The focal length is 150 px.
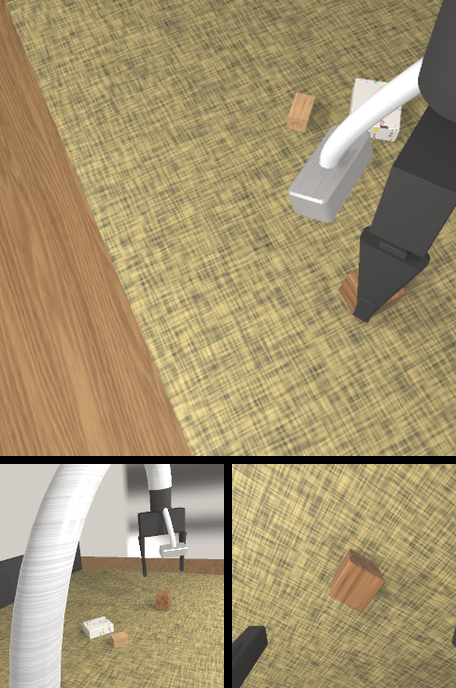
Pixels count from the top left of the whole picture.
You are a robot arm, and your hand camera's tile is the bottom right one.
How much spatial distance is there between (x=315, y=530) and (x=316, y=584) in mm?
68

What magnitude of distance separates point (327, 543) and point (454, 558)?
152mm

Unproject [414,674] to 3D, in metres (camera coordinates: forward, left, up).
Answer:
(0.259, -0.117, -0.165)

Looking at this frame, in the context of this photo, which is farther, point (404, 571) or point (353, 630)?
point (353, 630)

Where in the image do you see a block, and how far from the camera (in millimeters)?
(356,581), 142 millimeters

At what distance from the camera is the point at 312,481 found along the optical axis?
6.27 inches

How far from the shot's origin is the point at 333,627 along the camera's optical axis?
229 mm

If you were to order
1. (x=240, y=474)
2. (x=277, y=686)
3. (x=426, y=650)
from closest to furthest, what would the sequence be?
(x=240, y=474) < (x=426, y=650) < (x=277, y=686)

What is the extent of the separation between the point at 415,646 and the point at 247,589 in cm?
25.6

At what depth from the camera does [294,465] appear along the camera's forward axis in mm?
155

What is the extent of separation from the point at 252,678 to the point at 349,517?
321mm

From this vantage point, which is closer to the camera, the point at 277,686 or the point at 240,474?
the point at 240,474

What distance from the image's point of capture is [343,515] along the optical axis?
0.559ft

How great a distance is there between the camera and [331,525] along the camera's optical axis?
17.5cm

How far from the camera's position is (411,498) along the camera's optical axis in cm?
16.1

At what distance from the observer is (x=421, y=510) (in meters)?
0.17

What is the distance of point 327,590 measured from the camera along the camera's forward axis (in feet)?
0.68

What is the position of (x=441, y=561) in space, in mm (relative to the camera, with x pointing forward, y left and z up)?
(185, -117, 17)
